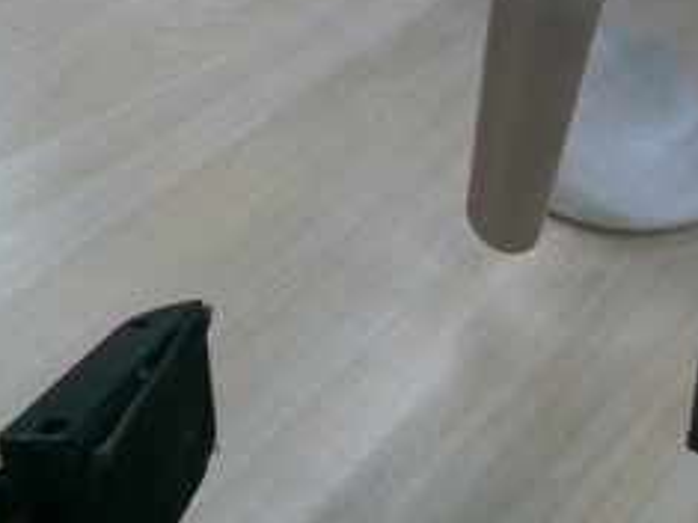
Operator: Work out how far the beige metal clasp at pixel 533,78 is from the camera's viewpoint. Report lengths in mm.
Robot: Around 109 millimetres.
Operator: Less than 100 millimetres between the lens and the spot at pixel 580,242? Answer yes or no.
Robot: no
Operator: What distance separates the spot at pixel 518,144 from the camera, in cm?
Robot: Estimated at 12 centimetres.
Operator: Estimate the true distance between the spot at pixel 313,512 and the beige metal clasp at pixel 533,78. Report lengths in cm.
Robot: Estimated: 9 centimetres.
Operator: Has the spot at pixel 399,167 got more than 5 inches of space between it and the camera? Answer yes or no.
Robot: yes
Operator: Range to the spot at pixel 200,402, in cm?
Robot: Looks like 9 centimetres.
